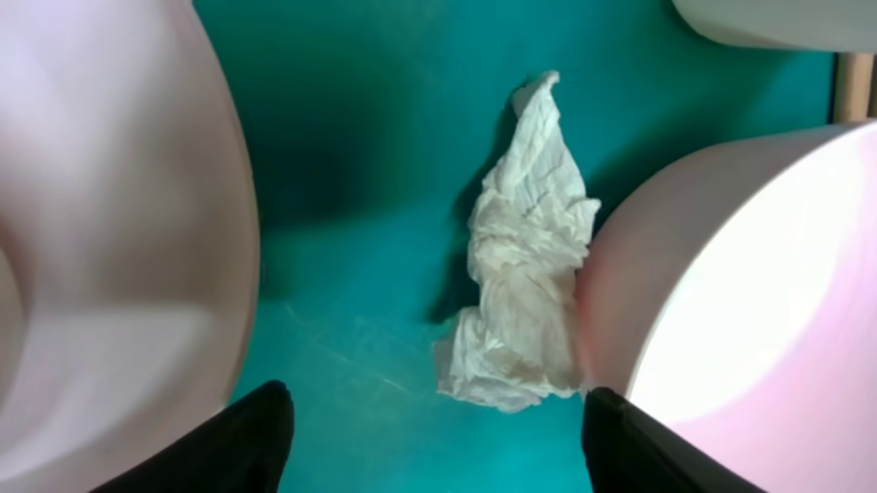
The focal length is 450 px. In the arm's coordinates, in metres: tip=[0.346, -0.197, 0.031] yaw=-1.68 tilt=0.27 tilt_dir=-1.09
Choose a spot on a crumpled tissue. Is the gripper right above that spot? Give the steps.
Crumpled tissue: at (521, 260)
Going straight down, the gripper lands at: (409, 326)
Offset right in the image ≈ 0.025 m
Offset up in the image ≈ 0.025 m
Image right, in the arm's axes = (cos(yaw), sin(yaw)) = (cos(-1.68), sin(-1.68)) = (-0.109, -0.994)
Image up, in the arm's axes = (-sin(yaw), cos(yaw)) = (0.994, -0.109)
Move = offset right × image right + offset up × image up = 0.025 × (-0.109, -0.994) + 0.025 × (0.994, -0.109) = (0.022, -0.028) m
New position = tip + move = (0.346, -0.197) + (0.022, -0.028) = (0.368, -0.225) m
Length of the move = √(0.022² + (-0.028)²) = 0.036 m
Lined up (within 0.02 m)? 0.036 ≥ 0.02, so no
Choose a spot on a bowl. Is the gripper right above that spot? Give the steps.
Bowl: at (740, 274)
Going straight down, the gripper lands at: (409, 326)
Offset right in the image ≈ 0.105 m
Offset up in the image ≈ 0.012 m
Image right, in the arm's axes = (cos(yaw), sin(yaw)) = (cos(-1.68), sin(-1.68)) = (-0.109, -0.994)
Image up, in the arm's axes = (-sin(yaw), cos(yaw)) = (0.994, -0.109)
Move = offset right × image right + offset up × image up = 0.105 × (-0.109, -0.994) + 0.012 × (0.994, -0.109) = (0.000, -0.106) m
New position = tip + move = (0.346, -0.197) + (0.000, -0.106) = (0.346, -0.303) m
Length of the move = √(0.000² + (-0.106)²) = 0.106 m
Lined up (within 0.02 m)? 0.106 ≥ 0.02, so no
